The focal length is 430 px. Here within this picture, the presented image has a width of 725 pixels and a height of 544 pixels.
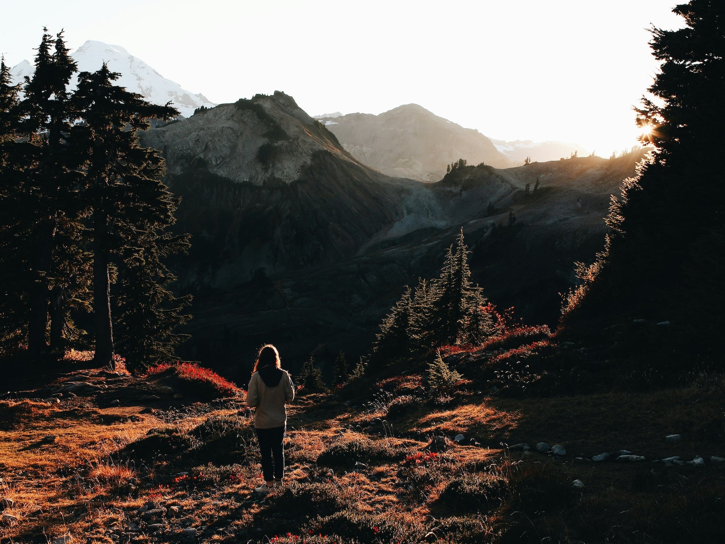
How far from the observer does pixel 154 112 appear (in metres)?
20.1

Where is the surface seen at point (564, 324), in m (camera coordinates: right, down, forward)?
(8.26, 2.13, 17.62)

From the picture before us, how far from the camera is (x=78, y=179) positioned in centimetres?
1869

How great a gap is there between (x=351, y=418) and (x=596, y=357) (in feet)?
25.2

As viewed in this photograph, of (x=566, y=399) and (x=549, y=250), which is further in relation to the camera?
(x=549, y=250)

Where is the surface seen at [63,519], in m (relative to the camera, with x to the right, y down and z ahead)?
(-4.18, 3.46, 6.02)

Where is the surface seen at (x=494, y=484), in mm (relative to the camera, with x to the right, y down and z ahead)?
(1898, 3047, 6180)

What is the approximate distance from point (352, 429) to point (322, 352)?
172 feet

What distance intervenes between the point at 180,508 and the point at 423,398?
8840 mm

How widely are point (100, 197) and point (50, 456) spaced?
42.3ft

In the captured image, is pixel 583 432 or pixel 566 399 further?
pixel 566 399

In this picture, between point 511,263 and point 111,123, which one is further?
point 511,263

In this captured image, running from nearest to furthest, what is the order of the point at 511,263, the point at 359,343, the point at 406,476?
the point at 406,476 → the point at 359,343 → the point at 511,263

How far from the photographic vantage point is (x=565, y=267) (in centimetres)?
6919

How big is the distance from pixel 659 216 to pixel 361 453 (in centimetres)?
1417

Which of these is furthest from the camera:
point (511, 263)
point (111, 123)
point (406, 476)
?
point (511, 263)

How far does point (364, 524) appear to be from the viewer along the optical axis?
5.36 meters

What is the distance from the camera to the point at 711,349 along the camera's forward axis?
33.9ft

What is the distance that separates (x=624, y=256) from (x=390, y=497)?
14865 mm

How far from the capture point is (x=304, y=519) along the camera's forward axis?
5.89 metres

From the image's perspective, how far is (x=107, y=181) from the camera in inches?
771

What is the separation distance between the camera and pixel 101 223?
1916cm

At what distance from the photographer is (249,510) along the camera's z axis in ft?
20.6
